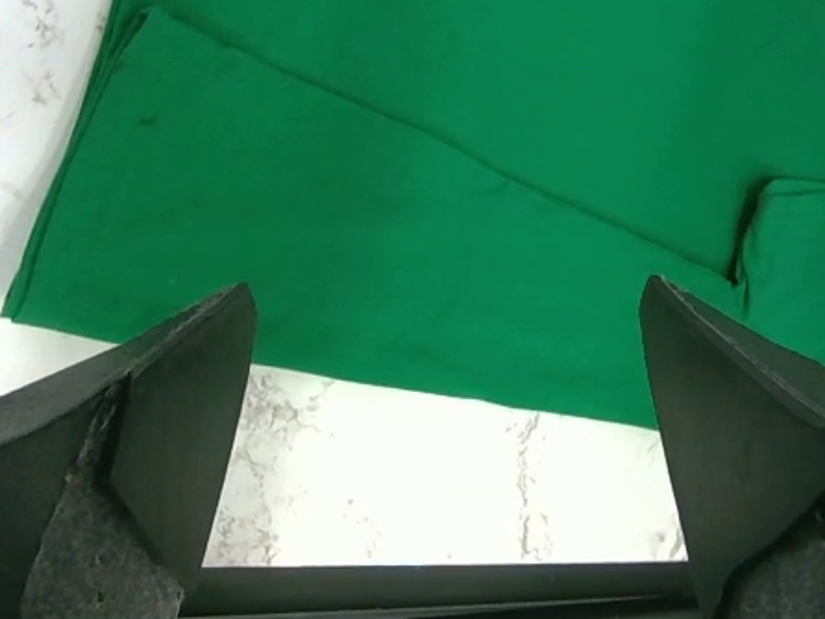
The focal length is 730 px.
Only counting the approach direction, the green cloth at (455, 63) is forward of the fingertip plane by 8 inches.
